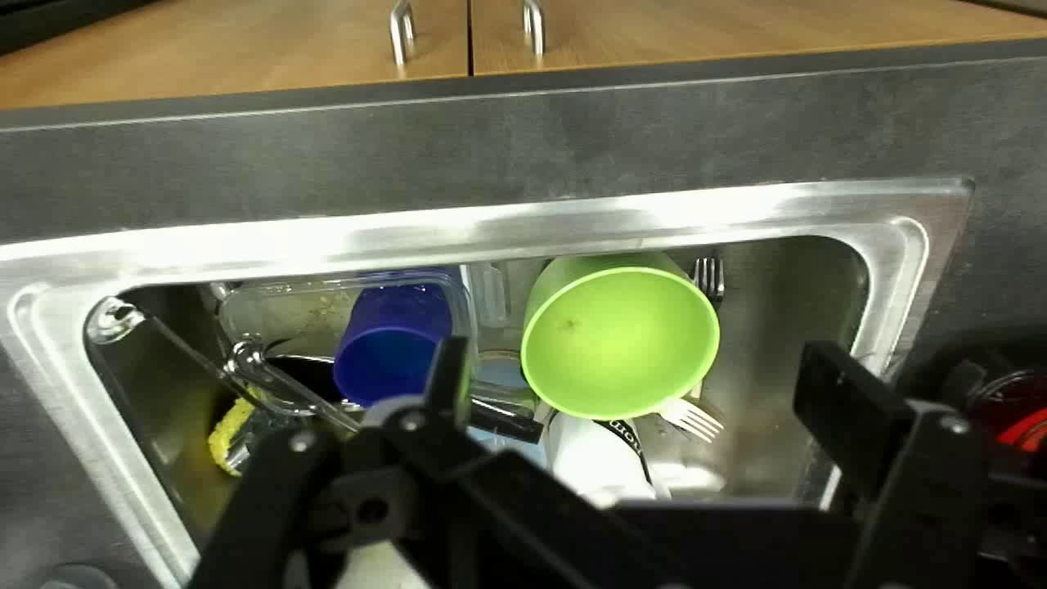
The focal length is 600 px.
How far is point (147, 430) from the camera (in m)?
0.415
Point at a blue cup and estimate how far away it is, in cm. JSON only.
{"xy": [397, 328], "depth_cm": 38.6}
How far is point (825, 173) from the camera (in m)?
0.322
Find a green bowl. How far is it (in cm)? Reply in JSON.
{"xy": [619, 344], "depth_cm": 49.7}
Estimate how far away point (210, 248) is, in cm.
32.1
